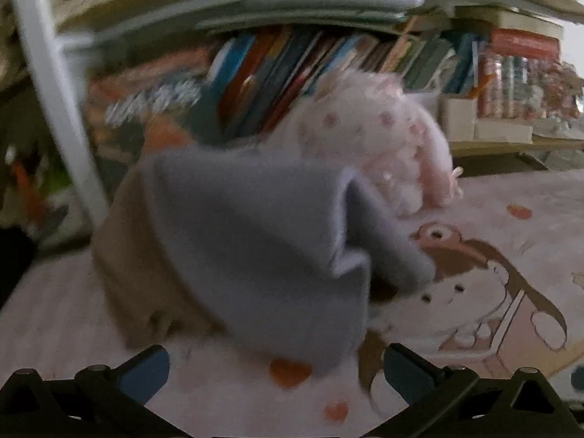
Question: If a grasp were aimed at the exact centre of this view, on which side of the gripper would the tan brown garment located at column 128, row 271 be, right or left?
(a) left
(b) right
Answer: a

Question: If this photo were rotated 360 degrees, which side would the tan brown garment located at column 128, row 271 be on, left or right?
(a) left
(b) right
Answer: a

